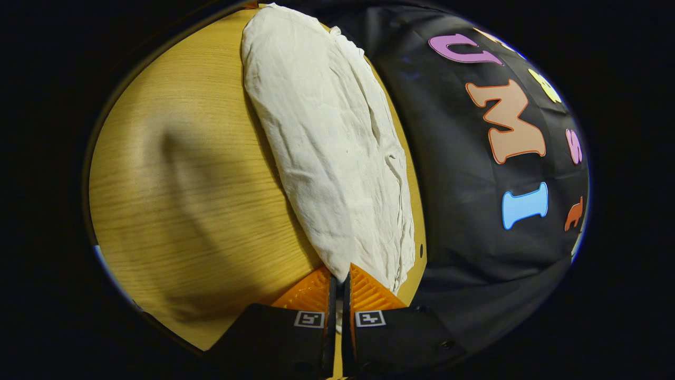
- distance from camera to the spot at pixel (x=469, y=176): 19 inches.
- the spot at pixel (x=427, y=209) depth estimate: 24 inches.
- front-most of the spot at pixel (x=357, y=304), the trousers at (x=327, y=142): The spot at pixel (x=357, y=304).
- farther one between the spot at pixel (x=212, y=106) and the spot at pixel (x=460, y=152): The spot at pixel (x=460, y=152).
